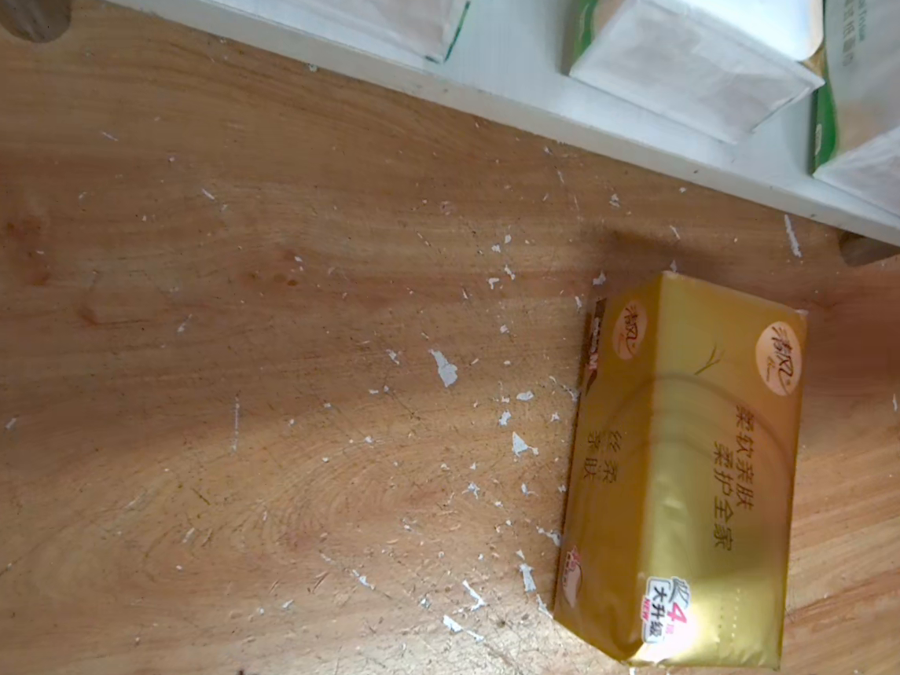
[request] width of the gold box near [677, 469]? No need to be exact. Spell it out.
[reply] Ten centimetres
